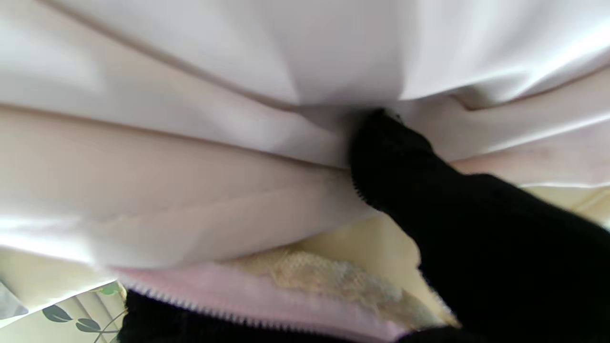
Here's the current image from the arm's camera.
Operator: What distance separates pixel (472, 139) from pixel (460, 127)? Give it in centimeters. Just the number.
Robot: 0.9
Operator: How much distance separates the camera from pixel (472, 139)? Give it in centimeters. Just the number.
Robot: 11.5
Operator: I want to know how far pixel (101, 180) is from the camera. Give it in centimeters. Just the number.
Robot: 7.2
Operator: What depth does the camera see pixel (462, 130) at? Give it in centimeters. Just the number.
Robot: 11.2
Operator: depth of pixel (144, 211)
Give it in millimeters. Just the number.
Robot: 75
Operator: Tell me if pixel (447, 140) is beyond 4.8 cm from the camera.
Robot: yes
